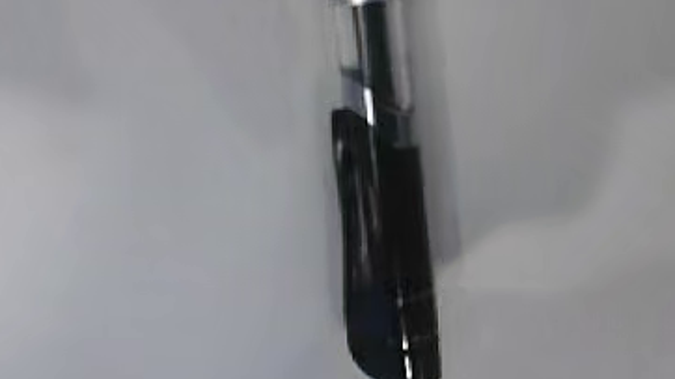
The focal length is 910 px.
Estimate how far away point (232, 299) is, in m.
0.16
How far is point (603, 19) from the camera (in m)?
0.15
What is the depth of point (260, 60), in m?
0.15
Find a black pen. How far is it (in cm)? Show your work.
Location: (390, 312)
Edges: (331, 131), (411, 125)
Size in pixels = √((411 − 331)² + (131 − 125)²) = 80 px
Actual size ≈ 1.3 cm
Distance = focal length × actual size ÷ size in pixels = 910 × 1.3 ÷ 80 = 14.8 cm
